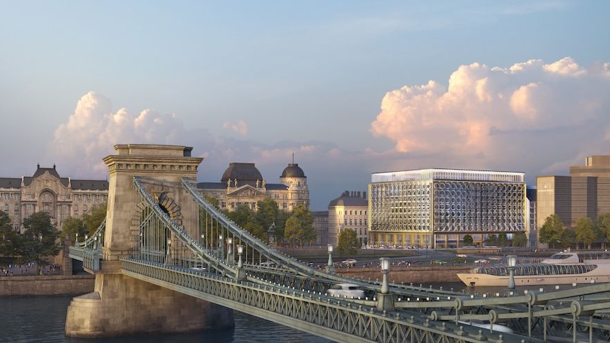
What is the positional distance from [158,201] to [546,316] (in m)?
43.8

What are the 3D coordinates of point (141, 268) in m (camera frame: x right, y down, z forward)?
(-11.90, 7.11, 59.06)

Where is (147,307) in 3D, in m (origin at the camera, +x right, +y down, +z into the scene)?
(-12.19, 10.55, 62.61)

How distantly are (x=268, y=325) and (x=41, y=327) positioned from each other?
63.7 ft

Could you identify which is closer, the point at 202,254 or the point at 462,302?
the point at 462,302

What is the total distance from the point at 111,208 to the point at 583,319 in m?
45.6

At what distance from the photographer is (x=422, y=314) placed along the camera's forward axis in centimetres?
3388

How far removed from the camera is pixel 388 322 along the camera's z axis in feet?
100.0

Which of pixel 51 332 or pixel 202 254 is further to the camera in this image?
pixel 51 332

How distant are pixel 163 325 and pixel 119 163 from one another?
13.4 metres

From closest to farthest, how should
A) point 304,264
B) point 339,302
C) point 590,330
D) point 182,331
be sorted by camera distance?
point 590,330
point 339,302
point 304,264
point 182,331

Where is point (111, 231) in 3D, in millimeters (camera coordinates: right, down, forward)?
(-15641, 4848, 65578)

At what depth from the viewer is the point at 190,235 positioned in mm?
64304

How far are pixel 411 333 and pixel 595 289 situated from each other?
28.3 ft

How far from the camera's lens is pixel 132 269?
6130cm

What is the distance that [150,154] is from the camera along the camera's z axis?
6574cm

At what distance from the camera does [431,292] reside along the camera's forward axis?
129 feet

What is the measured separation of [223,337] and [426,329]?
123 ft

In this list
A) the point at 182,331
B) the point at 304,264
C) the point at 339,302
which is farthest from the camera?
the point at 182,331

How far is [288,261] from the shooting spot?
172 feet

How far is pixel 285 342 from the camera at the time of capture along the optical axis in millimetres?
62072

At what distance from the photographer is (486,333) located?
2669 cm

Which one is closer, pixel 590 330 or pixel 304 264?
pixel 590 330
